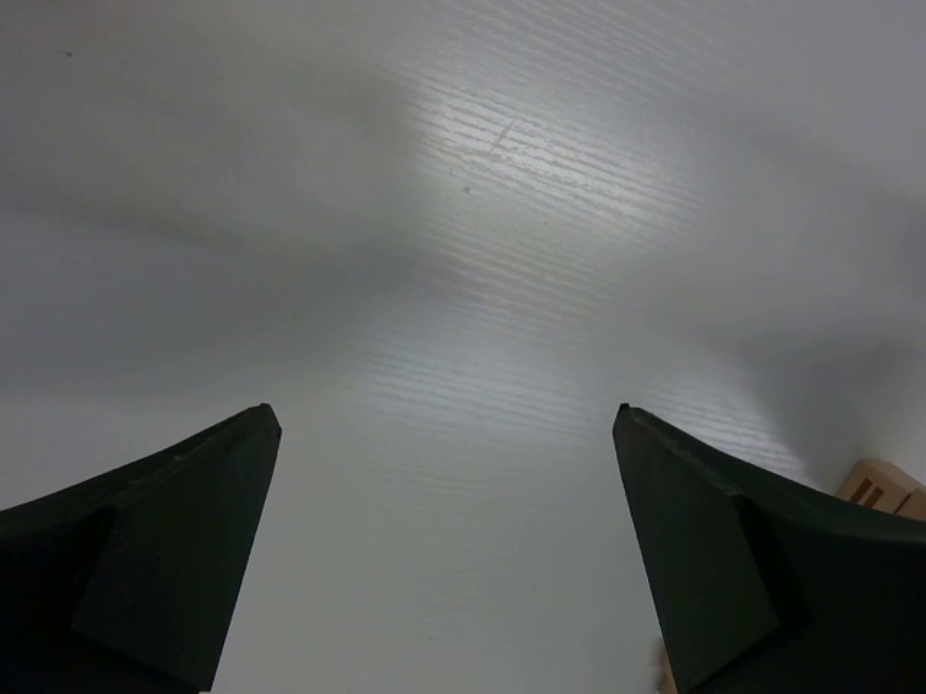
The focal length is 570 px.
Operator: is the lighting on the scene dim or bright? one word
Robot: Dim
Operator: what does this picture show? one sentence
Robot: A wrist-camera view of an open gripper with dark fingers over a mostly empty whitish table, with bits of tan block-like objects near the right finger.
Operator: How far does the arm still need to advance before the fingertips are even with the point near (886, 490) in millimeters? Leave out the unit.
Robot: 53
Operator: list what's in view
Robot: Two dark gripper fingers, a pale tabletop with faint wood grain, and tan block-like pieces partly visible at the lower right.
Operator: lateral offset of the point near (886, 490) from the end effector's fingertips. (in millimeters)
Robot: 235 right
